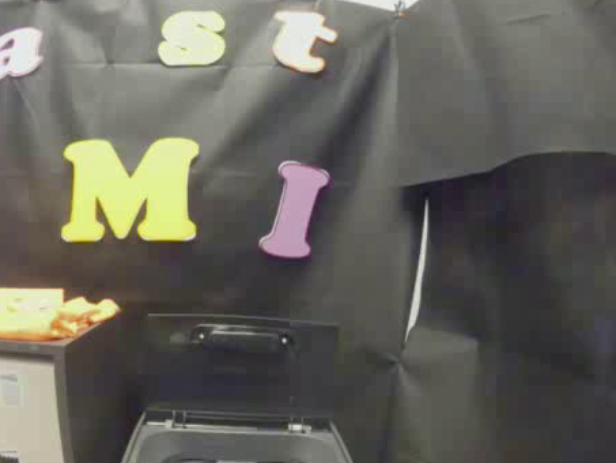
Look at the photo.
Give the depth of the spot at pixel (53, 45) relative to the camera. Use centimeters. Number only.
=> 114.2
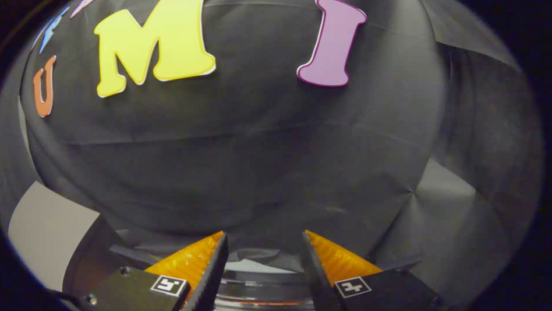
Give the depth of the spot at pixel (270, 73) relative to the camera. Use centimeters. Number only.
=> 37.3
